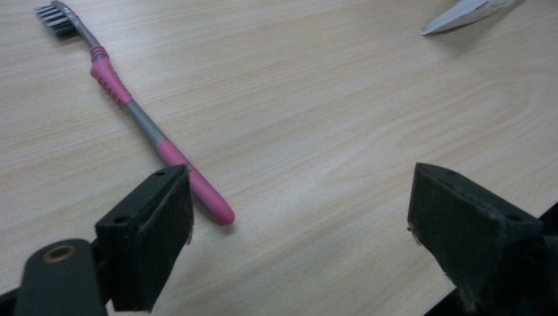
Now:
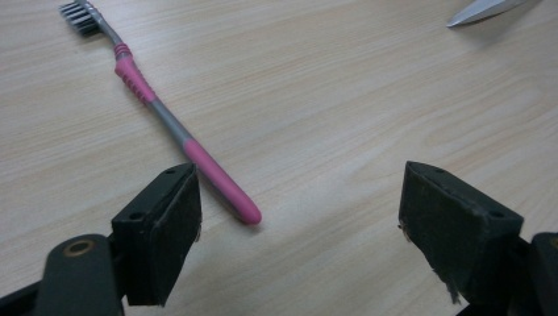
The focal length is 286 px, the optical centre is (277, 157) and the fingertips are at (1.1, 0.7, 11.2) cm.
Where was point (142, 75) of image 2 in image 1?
[119, 78]
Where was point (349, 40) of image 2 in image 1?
[327, 45]
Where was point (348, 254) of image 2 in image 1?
[321, 254]
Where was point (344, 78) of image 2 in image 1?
[321, 82]
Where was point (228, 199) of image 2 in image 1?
[202, 200]
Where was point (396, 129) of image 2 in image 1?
[372, 131]
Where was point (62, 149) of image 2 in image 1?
[32, 150]
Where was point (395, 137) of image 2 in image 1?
[370, 139]
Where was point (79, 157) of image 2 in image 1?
[50, 158]
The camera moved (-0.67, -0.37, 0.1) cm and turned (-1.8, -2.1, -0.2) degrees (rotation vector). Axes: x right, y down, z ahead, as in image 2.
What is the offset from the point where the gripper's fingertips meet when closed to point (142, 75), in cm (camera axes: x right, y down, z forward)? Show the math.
Match in image 1: (119, 78)
Lens distortion: small
With the camera's turn undone = (119, 78) rotated by (1.8, 2.1, 0.2) degrees = (131, 69)
Disparity in x = 131 - 142 = -11 px
Pixels from centre = 131 - 277 = -146 px
Depth = (focal length · move right - pixels from centre · move ahead) / disparity = (286 · (-0.67) - (-146) · 0.1) / (-11) = (-191.62 - (-14.6)) / (-11) = -177.02 / (-11) = 16.1 cm
Right of the camera = (x - centre x) · depth / focal length = (142 - 277) · 16.1 / 286 = -7.6 cm
Down from the camera = (y - centre y) · depth / focal length = (75 - 157) · 16.1 / 286 = -4.6 cm
From the fingertips = (right, down, depth) - fingertips = (-7.6, -4.6, 16.1) - (1.1, 0.7, 11.2) = (-8.7, -5.3, 4.9) cm
Between the fingers? no
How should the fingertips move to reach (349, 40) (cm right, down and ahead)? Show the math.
Match in image 1: (327, 45)
Lens distortion: small
With the camera's turn undone = (327, 45) rotated by (1.8, 2.1, 0.2) degrees = (339, 34)
Disparity in x = 339 - 349 = -10 px
Pixels from centre = 339 - 277 = 62 px
Depth = (focal length · move right - pixels from centre · move ahead) / disparity = (286 · (-0.67) - 62 · 0.1) / (-10) = (-191.62 - 6.2) / (-10) = -197.82 / (-10) = 19.8 cm
Right of the camera = (x - centre x) · depth / focal length = (349 - 277) · 19.8 / 286 = 5.0 cm
Down from the camera = (y - centre y) · depth / focal length = (40 - 157) · 19.8 / 286 = -8.1 cm
From the fingertips = (right, down, depth) - fingertips = (5.0, -8.1, 19.8) - (1.1, 0.7, 11.2) = (3.9, -8.8, 8.6) cm
Between the fingers? no
